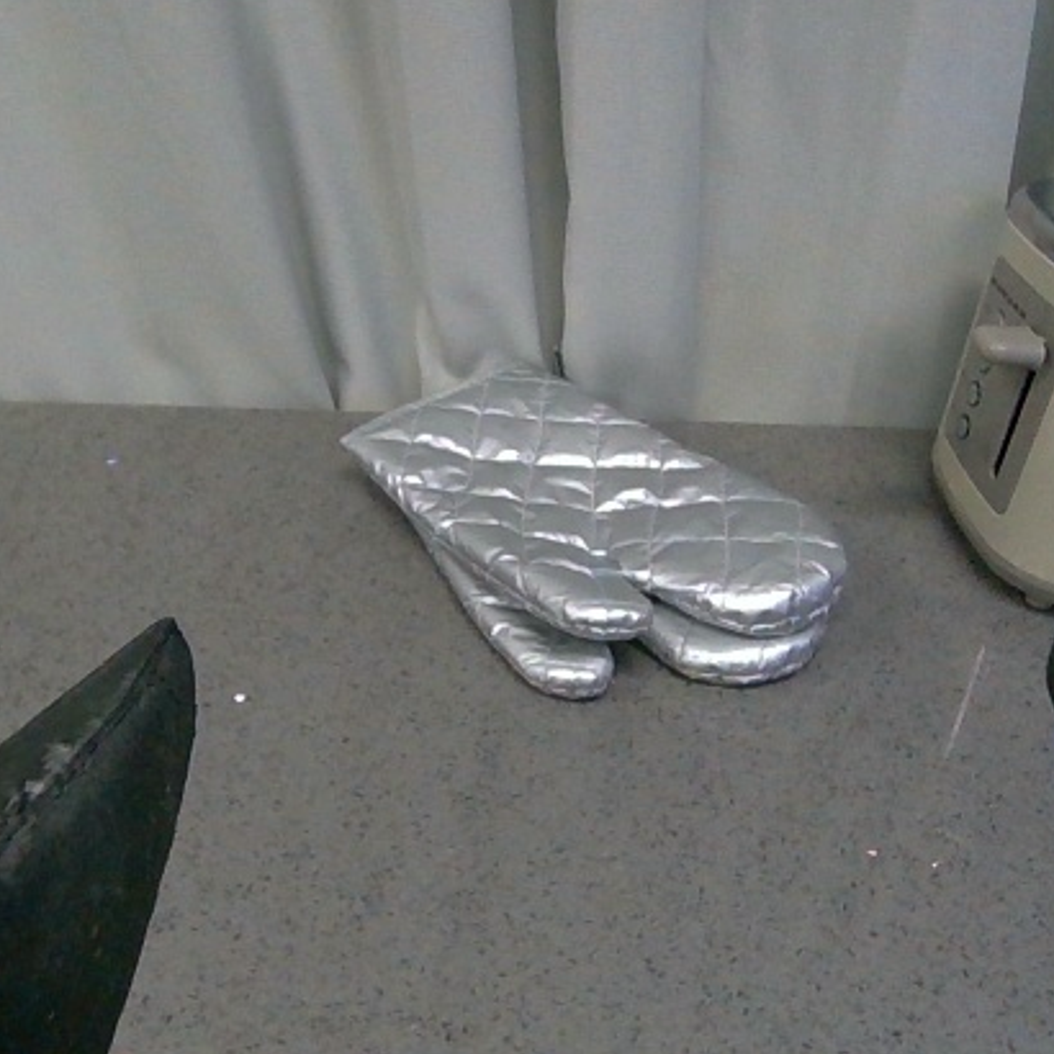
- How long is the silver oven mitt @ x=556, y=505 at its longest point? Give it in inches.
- 11.0 inches.
